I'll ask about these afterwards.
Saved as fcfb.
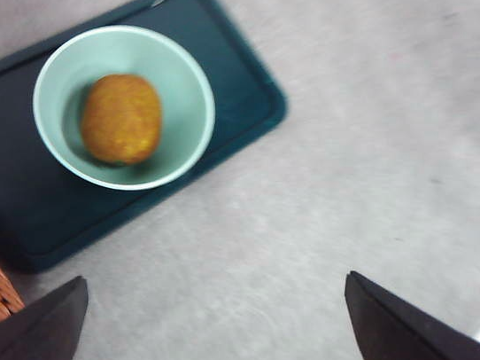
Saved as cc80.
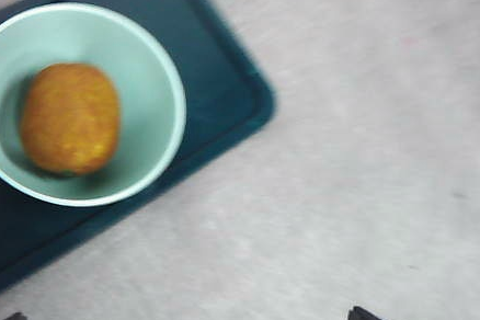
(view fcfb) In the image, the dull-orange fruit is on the left.
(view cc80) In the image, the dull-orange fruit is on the left.
